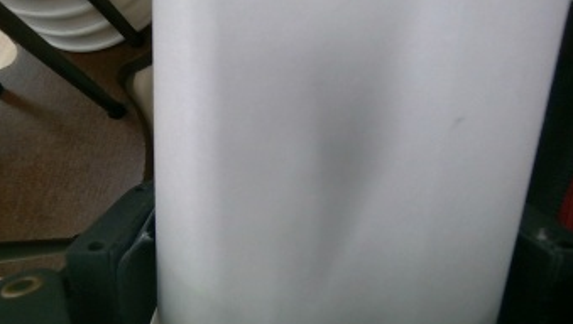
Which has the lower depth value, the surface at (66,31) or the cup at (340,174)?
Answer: The nearer to the camera, of the surface at (66,31) and the cup at (340,174), is the cup at (340,174).
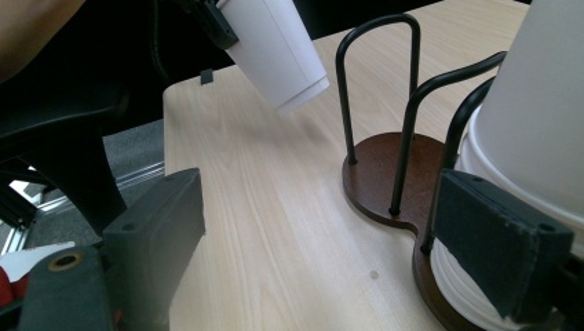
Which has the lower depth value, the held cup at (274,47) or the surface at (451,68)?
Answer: The nearer to the camera, of the held cup at (274,47) and the surface at (451,68), is the held cup at (274,47).
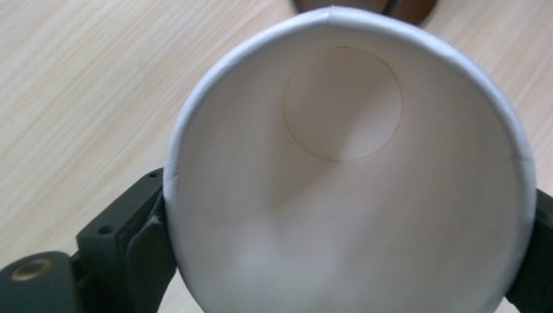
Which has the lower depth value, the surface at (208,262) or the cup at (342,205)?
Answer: The nearer to the camera, of the surface at (208,262) and the cup at (342,205), is the surface at (208,262).
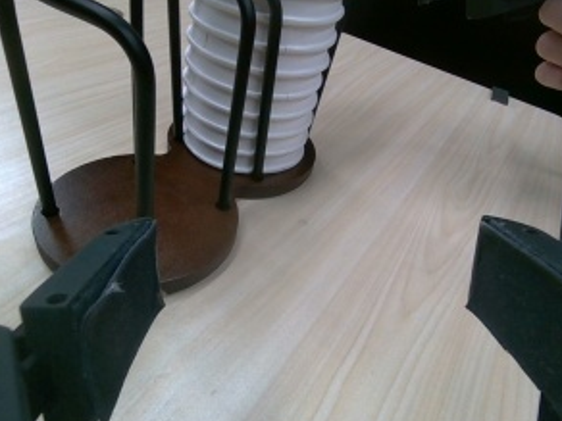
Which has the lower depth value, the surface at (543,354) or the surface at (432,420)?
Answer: The nearer to the camera, of the surface at (543,354) and the surface at (432,420), is the surface at (543,354).
